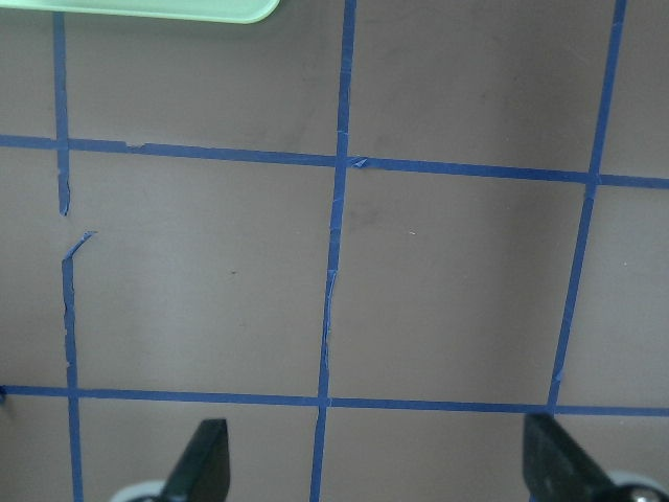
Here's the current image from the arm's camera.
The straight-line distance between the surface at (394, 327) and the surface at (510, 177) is 18cm.
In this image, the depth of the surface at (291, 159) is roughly 43cm.
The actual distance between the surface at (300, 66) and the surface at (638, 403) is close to 48cm.
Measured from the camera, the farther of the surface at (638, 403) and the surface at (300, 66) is the surface at (638, 403).
